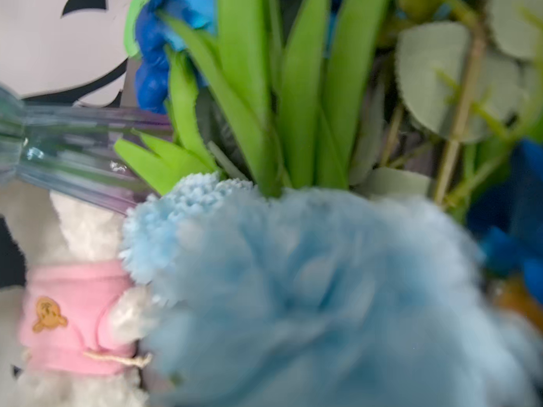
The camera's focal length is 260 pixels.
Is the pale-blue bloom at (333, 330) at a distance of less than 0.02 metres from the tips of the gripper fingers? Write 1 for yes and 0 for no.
0

